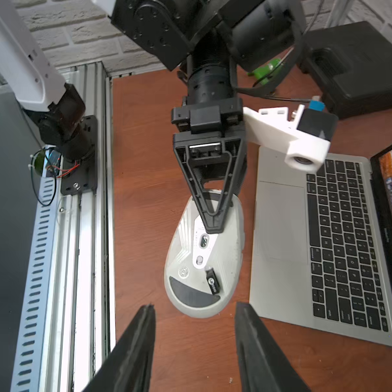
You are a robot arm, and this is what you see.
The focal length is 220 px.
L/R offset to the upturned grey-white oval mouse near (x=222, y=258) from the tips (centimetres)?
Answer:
Right 2.0 cm
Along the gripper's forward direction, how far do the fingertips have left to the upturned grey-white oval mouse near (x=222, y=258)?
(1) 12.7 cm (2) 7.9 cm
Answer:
(2)
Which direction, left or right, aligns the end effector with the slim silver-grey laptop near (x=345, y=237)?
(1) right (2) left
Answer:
(1)
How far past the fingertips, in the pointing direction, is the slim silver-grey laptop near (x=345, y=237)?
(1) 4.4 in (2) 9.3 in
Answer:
(2)
